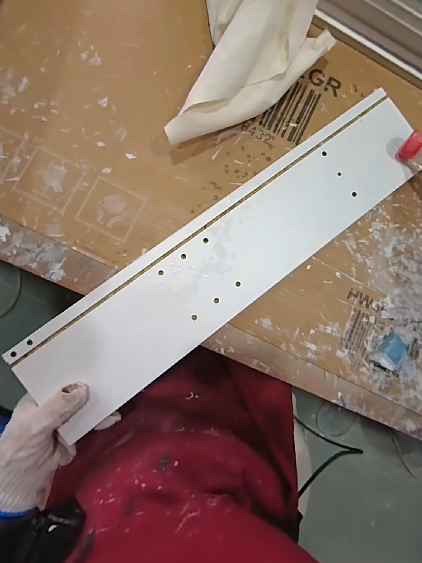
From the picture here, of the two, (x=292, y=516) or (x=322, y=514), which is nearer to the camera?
(x=292, y=516)

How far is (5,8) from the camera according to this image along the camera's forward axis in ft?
1.03

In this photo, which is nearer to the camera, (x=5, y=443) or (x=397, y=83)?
(x=5, y=443)

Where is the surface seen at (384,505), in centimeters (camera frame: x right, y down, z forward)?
(69.8, 89.0, 118.1)

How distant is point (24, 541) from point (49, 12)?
0.57 m

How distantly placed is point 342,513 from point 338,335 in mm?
1258

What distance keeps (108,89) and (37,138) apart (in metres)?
0.10

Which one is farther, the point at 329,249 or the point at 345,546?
the point at 345,546

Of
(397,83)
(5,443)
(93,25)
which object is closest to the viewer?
(5,443)

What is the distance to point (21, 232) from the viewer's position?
0.32 meters

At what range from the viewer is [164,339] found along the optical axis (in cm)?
32.3

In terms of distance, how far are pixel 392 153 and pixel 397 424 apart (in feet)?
1.14

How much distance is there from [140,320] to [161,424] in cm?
14.2

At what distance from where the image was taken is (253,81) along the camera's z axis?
311 mm

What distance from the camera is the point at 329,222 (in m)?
0.34

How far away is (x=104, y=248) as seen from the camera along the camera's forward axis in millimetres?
326

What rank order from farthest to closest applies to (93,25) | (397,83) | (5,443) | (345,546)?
(345,546), (397,83), (93,25), (5,443)

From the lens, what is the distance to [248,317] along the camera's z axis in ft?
1.12

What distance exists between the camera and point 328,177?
33.7 cm

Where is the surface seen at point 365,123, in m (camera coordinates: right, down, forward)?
(0.202, -0.206, 0.339)

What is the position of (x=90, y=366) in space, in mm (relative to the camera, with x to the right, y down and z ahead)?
(-131, 90, 316)

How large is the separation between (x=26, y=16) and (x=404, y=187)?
52.5 cm

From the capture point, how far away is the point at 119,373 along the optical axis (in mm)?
318
